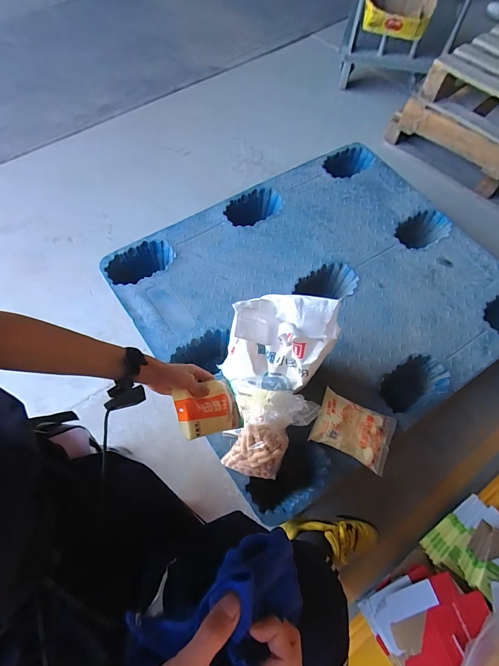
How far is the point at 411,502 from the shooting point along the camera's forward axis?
1059mm

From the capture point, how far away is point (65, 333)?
1.593 ft

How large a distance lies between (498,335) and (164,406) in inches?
46.48

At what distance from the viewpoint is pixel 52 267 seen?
1628 millimetres

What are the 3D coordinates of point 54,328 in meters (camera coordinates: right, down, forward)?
(-0.292, -0.001, 0.477)

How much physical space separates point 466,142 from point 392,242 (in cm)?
89.7

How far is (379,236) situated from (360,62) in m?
1.476

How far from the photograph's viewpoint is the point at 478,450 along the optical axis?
1187mm

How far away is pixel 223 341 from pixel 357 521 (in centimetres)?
66.8

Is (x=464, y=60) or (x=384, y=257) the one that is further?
(x=464, y=60)

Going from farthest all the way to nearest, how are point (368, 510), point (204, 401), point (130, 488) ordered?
1. point (368, 510)
2. point (204, 401)
3. point (130, 488)

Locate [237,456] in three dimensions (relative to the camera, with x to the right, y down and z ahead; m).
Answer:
(-0.034, 0.316, 0.778)

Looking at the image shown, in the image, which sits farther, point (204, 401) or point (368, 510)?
point (368, 510)

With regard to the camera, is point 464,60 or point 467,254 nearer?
point 467,254

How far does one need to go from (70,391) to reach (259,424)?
0.837 m

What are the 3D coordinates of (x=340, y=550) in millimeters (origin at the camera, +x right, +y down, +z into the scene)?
(224, 545, 751)

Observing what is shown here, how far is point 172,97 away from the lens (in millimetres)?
2333

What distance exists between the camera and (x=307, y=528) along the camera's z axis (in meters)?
0.789

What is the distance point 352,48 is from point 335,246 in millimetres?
1492

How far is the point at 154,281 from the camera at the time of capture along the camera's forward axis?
1.123 metres

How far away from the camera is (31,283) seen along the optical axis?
5.251ft

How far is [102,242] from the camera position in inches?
65.23

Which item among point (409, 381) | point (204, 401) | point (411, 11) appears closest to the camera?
point (204, 401)
